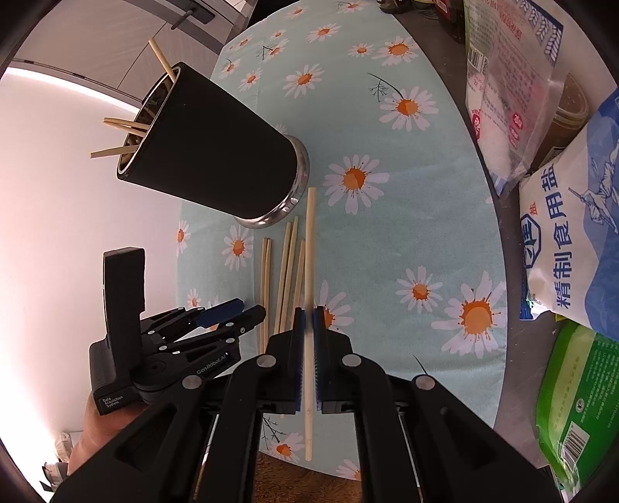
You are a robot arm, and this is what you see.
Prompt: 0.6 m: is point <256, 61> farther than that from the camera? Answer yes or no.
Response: no

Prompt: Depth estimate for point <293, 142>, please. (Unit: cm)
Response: 24.6 cm

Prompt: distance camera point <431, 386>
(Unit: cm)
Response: 6.2 cm

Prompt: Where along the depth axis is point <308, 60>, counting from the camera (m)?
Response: 0.264 m

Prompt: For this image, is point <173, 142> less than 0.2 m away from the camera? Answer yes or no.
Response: yes

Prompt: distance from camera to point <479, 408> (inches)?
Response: 5.0 in

